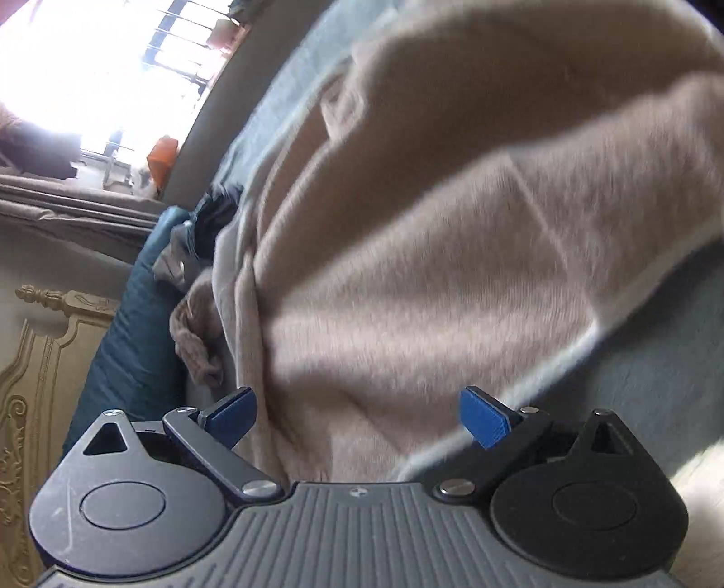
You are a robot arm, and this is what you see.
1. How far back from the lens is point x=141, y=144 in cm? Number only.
179.7
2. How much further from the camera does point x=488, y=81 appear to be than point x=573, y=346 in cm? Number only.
2.9
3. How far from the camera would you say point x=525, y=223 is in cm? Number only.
19.5
